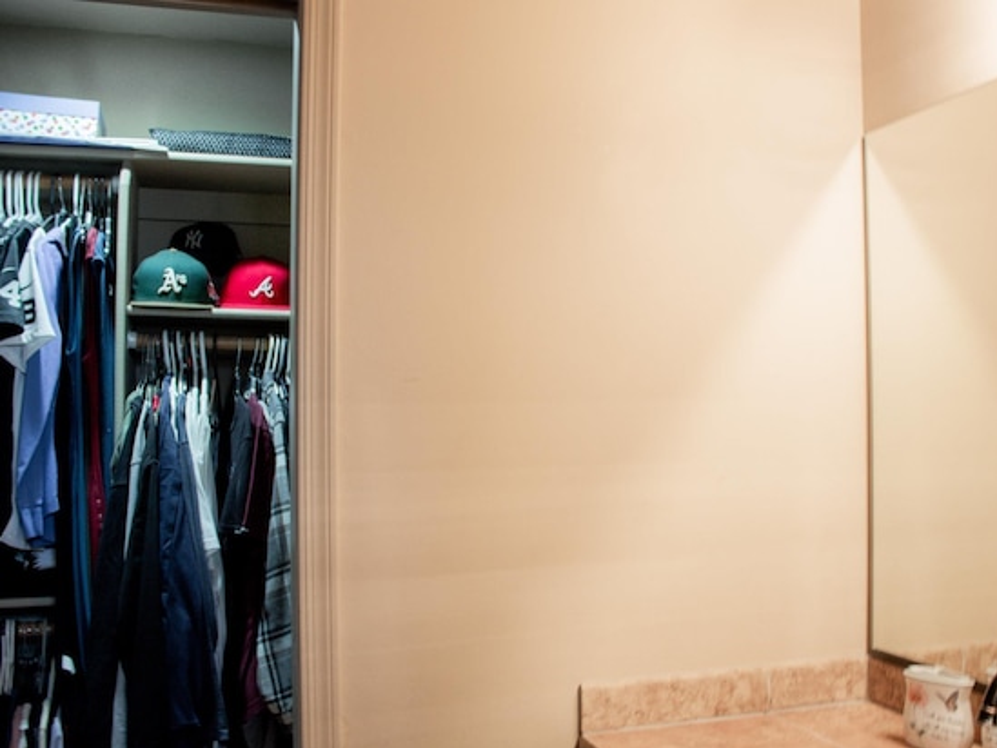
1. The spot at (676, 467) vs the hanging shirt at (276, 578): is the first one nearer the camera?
Yes
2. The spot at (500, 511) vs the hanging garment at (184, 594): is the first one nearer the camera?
Yes
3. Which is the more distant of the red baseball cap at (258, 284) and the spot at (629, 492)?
red baseball cap at (258, 284)
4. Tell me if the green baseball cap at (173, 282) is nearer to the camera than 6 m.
Yes
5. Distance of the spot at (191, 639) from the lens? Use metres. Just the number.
2.269
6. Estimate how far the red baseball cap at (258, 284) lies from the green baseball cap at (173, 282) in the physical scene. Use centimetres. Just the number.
18.2
